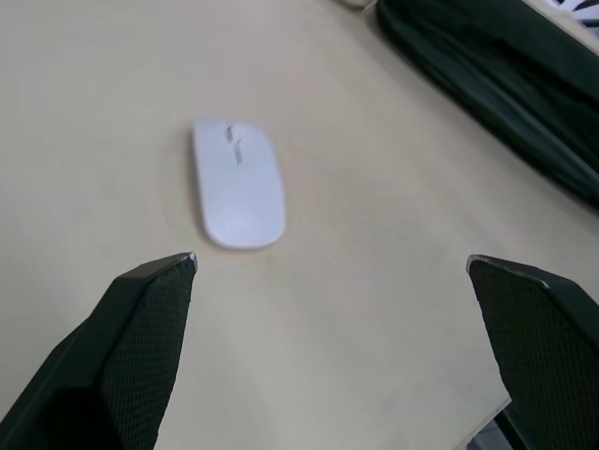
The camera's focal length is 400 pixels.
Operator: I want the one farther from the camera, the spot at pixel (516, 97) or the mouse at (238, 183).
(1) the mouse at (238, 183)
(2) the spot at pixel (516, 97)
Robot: (2)
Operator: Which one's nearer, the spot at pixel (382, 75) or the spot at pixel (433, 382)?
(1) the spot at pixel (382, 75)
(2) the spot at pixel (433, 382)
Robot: (2)
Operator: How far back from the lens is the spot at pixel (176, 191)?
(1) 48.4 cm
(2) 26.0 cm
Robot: (2)
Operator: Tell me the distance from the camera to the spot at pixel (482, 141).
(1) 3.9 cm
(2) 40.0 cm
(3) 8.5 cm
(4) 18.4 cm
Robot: (2)
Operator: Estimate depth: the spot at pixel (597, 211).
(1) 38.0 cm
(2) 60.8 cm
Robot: (1)
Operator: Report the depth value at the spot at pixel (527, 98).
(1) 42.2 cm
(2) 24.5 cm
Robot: (1)
